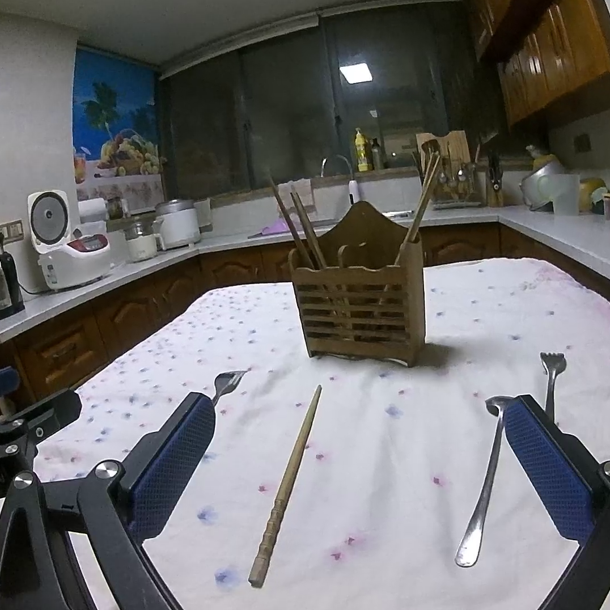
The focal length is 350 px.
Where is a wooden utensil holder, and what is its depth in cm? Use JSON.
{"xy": [364, 308], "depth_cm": 39.0}
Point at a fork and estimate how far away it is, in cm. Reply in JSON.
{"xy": [553, 361], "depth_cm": 33.2}
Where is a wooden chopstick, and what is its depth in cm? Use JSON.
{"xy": [260, 566], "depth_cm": 15.8}
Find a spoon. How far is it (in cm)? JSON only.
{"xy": [468, 551], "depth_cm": 15.5}
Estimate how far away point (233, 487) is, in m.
0.23
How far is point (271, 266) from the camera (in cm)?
157.3
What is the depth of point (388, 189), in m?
1.90
